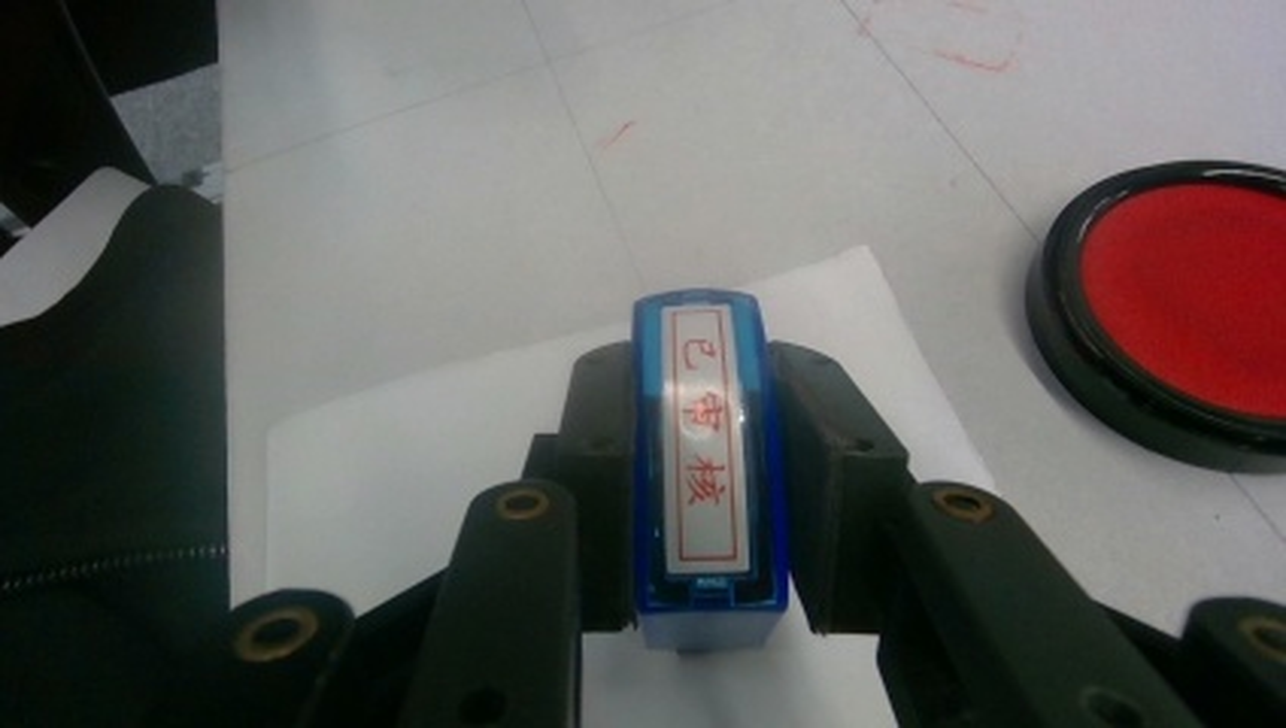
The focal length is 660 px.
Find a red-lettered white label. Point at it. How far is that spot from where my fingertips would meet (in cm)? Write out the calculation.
Where the fingertips would meet: pixel (694, 401), depth ≈ 11.2 cm
Red-lettered white label: pixel (708, 550), depth ≈ 8.0 cm
Forward = object depth - fingertip depth = 8.0 - 11.2 = -3.2 cm
Right of the fingertips ≈ -0.1 cm
Down from the fingertips ≈ 1.6 cm
Distance = √(forward² + right² + down²) = √((-3.2)² + (-0.1)² + 1.6²) = 3.6 cm
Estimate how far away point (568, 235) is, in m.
0.175
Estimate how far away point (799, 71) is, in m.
0.192
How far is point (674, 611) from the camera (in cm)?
8.0
